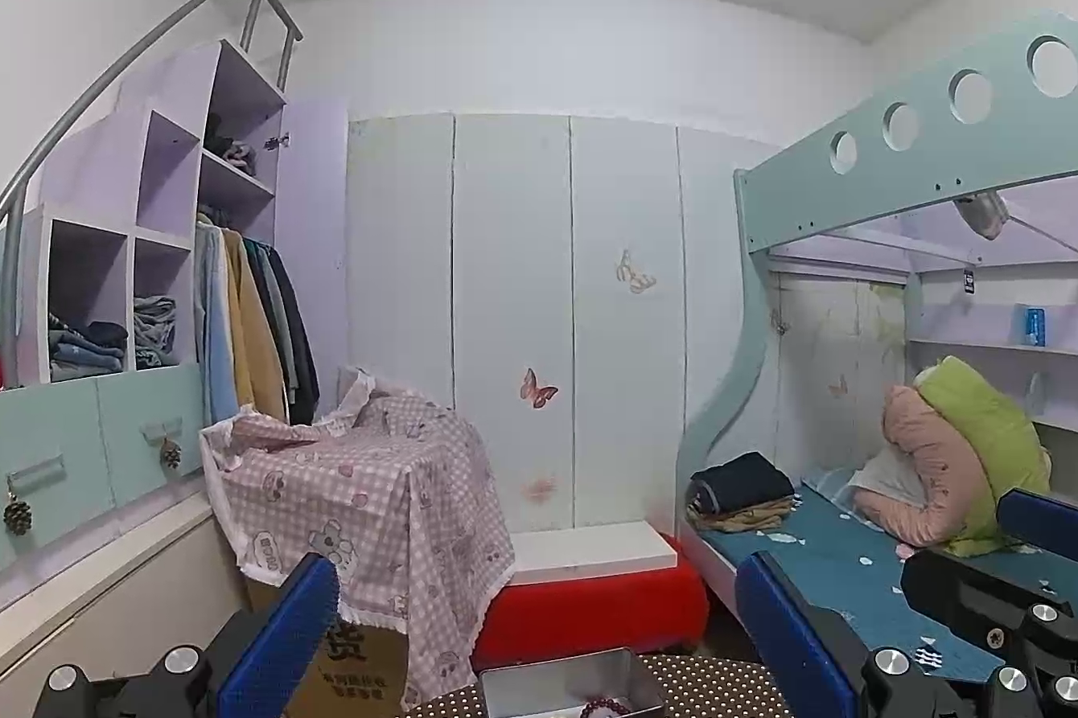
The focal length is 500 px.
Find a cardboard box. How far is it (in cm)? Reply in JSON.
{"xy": [347, 694], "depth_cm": 98.9}
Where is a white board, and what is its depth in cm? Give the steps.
Position in the image: (513, 291)
Edge pixels: (453, 324), (572, 322)
Apparent span = sqrt((572 - 453)^2 + (324 - 322)^2) = 119 px
Physical span: about 40.0 cm
Distance = focal length * physical span / apparent span = 500 * 40.0 / 119 = 168.1 cm
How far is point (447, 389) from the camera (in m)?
1.653
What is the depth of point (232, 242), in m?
1.054
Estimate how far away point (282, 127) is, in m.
1.341
